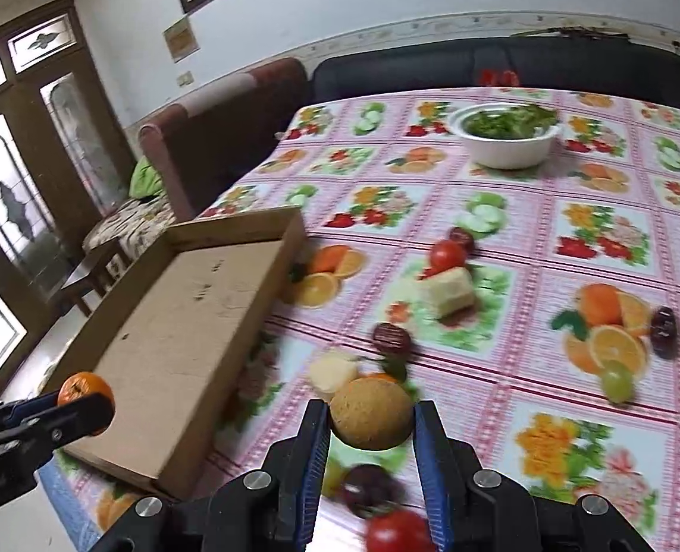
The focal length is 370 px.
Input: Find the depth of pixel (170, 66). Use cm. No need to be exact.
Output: 225 cm.
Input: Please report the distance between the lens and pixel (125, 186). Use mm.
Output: 3008 mm.
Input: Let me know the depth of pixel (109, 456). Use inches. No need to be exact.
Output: 9 in.
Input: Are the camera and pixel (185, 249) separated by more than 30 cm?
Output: Yes.
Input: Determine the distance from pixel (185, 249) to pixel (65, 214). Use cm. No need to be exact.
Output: 301 cm.
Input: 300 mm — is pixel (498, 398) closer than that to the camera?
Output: Yes.
